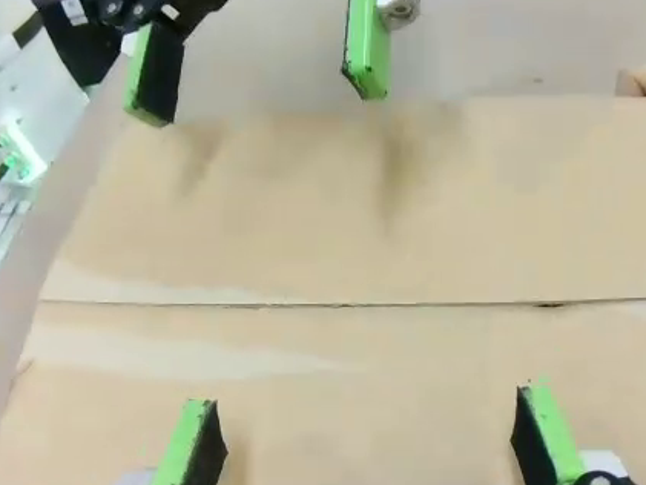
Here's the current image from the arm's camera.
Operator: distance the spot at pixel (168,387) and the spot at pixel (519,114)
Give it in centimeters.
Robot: 19.9
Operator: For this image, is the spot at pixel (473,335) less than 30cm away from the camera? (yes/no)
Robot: Yes
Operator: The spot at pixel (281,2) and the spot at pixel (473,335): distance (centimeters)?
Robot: 50.1
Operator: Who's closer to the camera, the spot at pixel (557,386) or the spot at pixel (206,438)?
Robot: spot at pixel (206,438)
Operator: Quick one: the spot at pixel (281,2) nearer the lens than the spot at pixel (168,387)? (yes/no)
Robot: No
